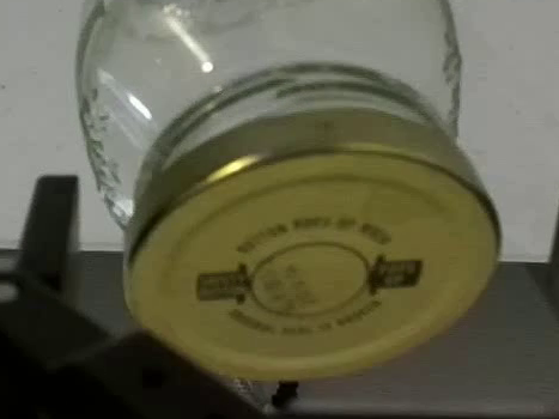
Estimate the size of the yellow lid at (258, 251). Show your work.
Actual span ~ 6.3 cm
Edges: (127, 269), (494, 220)
Span in pixels = sqrt((494 - 127)**2 + (269 - 220)**2) = 370 px
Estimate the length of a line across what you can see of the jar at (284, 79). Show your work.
Actual span ~ 8.0 cm
Edges: (81, 123), (457, 43)
Span in pixels = sqrt((457 - 81)**2 + (123 - 43)**2) = 384 px
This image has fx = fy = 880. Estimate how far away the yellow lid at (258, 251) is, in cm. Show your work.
Distance = focal length * actual span / span in pixels = 880 * 6.3 / 370 = 15.0 cm
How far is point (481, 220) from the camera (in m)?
0.150
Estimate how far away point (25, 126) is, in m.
0.344
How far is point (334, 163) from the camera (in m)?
0.140
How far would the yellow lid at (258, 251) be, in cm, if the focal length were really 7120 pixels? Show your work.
Distance = focal length * actual span / span in pixels = 7120 * 6.3 / 370 = 121.2 cm
